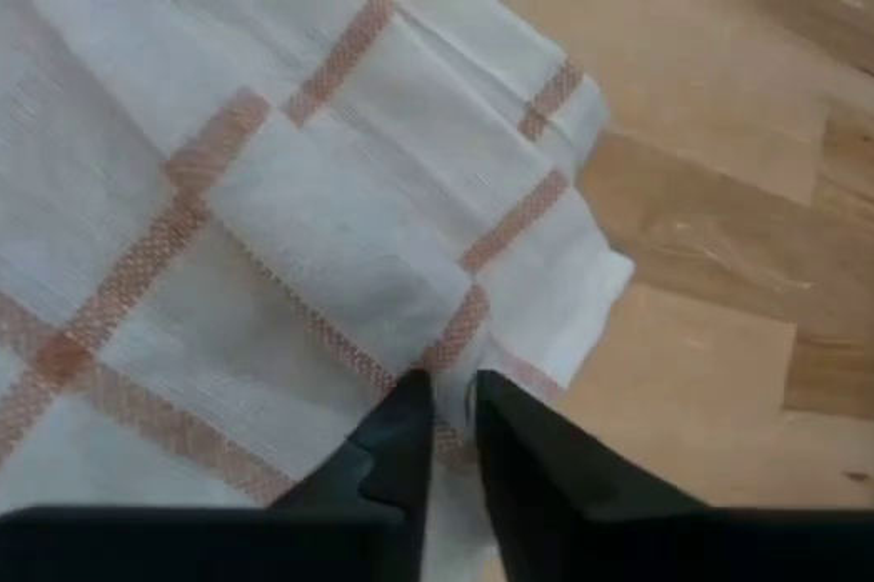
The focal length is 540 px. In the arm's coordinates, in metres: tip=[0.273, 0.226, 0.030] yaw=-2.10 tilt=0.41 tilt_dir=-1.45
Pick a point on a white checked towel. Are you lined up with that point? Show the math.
White checked towel: pixel (234, 209)
Spot straight below the gripper: (393, 348)
Gap right in the image: about -0.041 m
Gap up in the image: about 0.037 m
Image right, in the arm's axes = (cos(yaw), sin(yaw)) = (cos(-2.10), sin(-2.10)) = (-0.505, -0.863)
Image up, in the arm's axes = (-sin(yaw), cos(yaw)) = (0.863, -0.505)
Move = gap right * image right + gap up * image up = -0.041 * (-0.505, -0.863) + 0.037 * (0.863, -0.505) = (0.053, 0.017) m
Goal = tip + move = (0.273, 0.226) + (0.053, 0.017) = (0.326, 0.243) m
Length of the move = sqrt(0.053^2 + 0.017^2) = 0.056 m
Lined up (within 0.02 m)? 0.056 >= 0.02, so no
